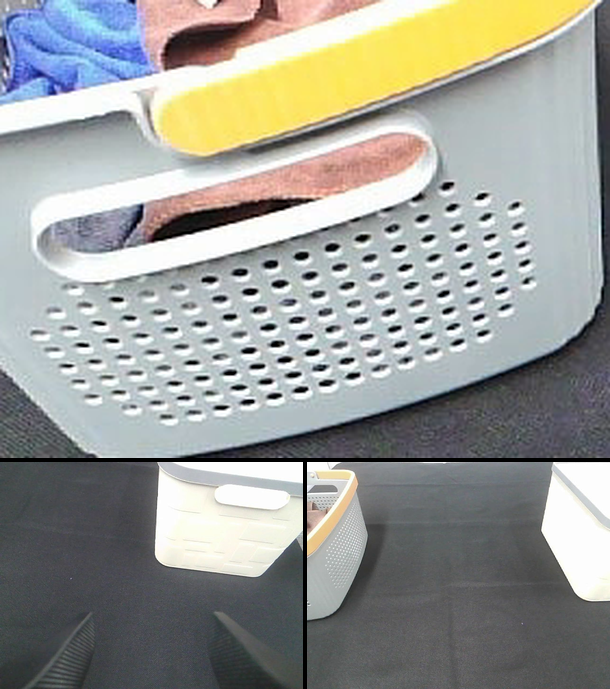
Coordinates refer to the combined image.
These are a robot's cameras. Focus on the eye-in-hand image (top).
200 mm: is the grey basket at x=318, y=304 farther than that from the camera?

yep

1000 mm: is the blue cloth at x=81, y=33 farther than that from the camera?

nope

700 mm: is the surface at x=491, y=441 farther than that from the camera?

nope

